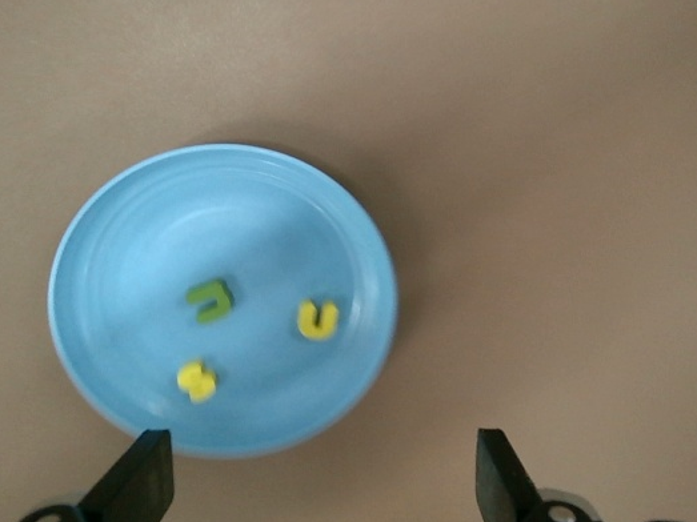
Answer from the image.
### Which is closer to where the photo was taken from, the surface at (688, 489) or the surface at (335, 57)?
the surface at (335, 57)

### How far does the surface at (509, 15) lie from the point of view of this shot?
11.7in

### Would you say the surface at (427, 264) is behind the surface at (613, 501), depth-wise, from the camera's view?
no

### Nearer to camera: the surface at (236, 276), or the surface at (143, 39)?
the surface at (143, 39)

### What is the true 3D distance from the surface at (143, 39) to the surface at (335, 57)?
4.1in

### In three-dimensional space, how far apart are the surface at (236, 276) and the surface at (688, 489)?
17.0in

